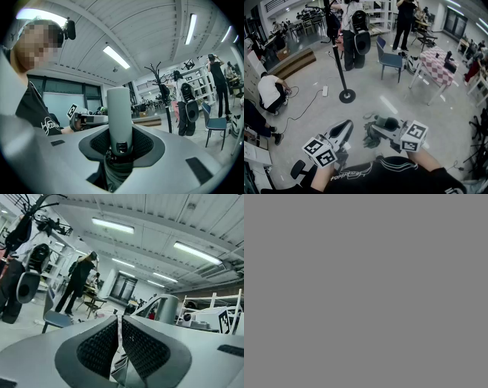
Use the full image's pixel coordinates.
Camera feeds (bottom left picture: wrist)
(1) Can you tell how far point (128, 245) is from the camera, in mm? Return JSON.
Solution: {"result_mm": 3893}
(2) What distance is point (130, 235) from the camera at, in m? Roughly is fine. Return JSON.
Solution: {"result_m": 3.14}
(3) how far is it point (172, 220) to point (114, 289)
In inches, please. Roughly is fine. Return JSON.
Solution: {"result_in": 149}
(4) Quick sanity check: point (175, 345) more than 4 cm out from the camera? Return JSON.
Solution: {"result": true}
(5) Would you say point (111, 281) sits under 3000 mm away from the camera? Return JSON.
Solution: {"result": false}
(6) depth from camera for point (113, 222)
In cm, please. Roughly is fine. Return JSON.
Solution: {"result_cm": 219}
